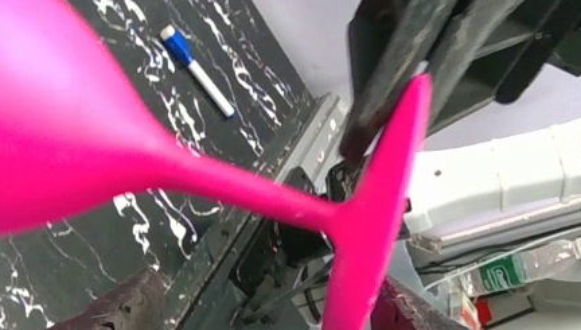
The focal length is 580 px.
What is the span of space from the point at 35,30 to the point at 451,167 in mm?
422

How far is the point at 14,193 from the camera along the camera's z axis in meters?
0.126

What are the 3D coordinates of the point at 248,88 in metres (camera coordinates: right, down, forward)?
(-0.049, -0.086, 0.671)

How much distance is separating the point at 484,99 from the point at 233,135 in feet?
1.448

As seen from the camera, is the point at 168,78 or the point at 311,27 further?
the point at 311,27

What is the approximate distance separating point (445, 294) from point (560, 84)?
377 mm

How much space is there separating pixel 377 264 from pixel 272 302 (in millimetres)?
434

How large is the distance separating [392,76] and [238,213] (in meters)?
0.451

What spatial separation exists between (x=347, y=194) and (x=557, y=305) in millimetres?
2787

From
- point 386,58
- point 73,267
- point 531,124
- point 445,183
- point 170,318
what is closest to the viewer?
point 386,58

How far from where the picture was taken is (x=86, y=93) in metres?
0.128

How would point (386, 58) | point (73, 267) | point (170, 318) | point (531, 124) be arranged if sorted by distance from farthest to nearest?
point (531, 124), point (170, 318), point (73, 267), point (386, 58)

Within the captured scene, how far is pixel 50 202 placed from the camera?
0.132 m

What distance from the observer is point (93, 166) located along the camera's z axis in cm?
13.0

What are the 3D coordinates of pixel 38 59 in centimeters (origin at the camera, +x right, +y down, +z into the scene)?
(-5.3, -2.2, 12.3)

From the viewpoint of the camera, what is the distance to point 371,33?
185 mm

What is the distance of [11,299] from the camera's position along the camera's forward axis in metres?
0.353

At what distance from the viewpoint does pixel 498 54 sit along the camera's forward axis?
0.617ft

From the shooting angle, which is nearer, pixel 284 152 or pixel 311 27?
pixel 284 152

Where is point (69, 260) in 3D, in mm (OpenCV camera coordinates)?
(-155, 67, 398)

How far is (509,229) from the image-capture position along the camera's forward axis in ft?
2.760

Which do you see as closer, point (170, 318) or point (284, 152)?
point (170, 318)

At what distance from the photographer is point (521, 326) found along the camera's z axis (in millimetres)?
3054
